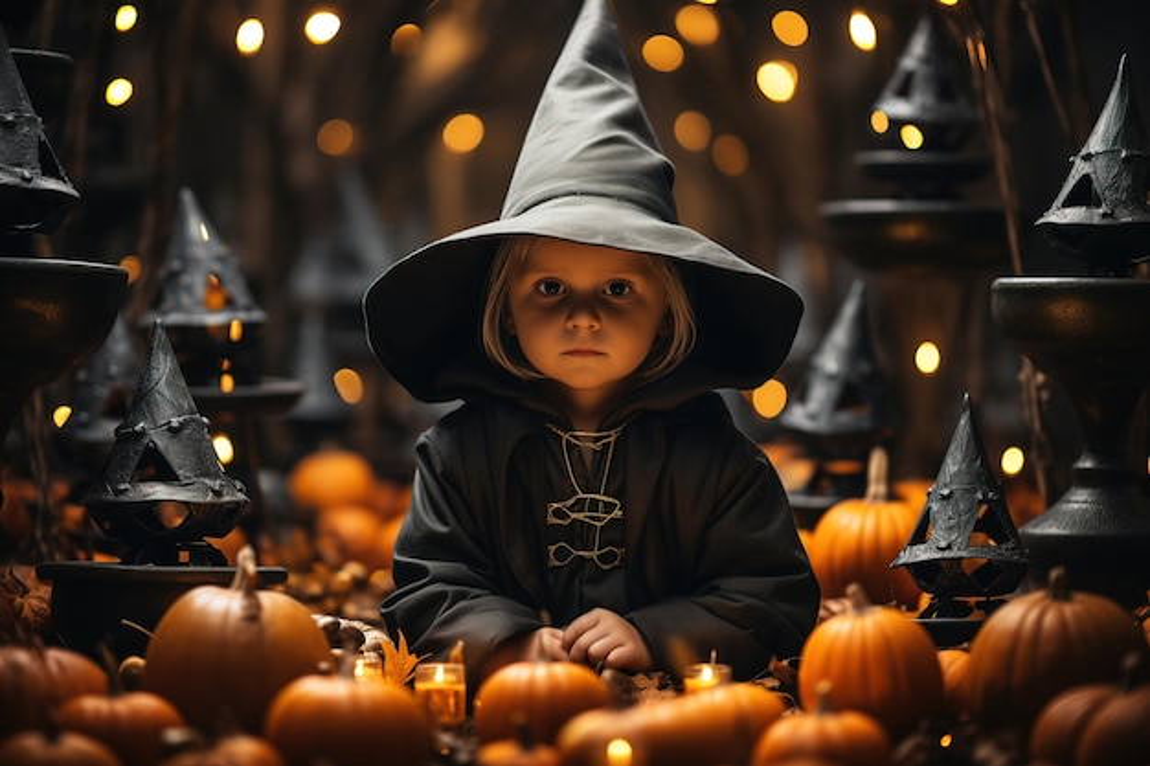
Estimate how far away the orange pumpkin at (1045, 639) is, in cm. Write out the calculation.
Endpoints: (970, 715), (1122, 606)
True size ≈ 31.5 cm
Size in the image = √((1122 - 970)² + (715 - 606)²) = 187 px
Focal length ≈ 2150 px
Depth = focal length × true size / size in the image = 2150 × 31.5 / 187 = 362.2 cm
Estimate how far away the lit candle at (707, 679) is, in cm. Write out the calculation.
Endpoints: (683, 682), (731, 670)
True size ≈ 8.8 cm
Size in the image = √((731 - 683)² + (682 - 670)²) = 49 px
Depth = focal length × true size / size in the image = 2150 × 8.8 / 49 = 386.1 cm
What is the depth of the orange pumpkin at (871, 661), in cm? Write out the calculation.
Endpoints: (811, 633), (938, 711)
True size ≈ 25.5 cm
Size in the image = √((938 - 811)² + (711 - 633)²) = 149 px
Depth = focal length × true size / size in the image = 2150 × 25.5 / 149 = 368.0 cm
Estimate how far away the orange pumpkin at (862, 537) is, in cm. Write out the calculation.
Endpoints: (878, 446), (878, 603)
True size ≈ 38.2 cm
Size in the image = 603 - 446 = 157 px
Depth = focal length × true size / size in the image = 2150 × 38.2 / 157 = 523.1 cm
